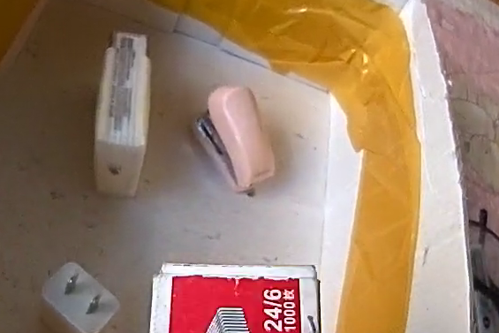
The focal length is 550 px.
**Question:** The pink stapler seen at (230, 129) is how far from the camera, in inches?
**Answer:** 12.0 inches.

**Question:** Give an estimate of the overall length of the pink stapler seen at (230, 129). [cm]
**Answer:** 6.2 centimeters.

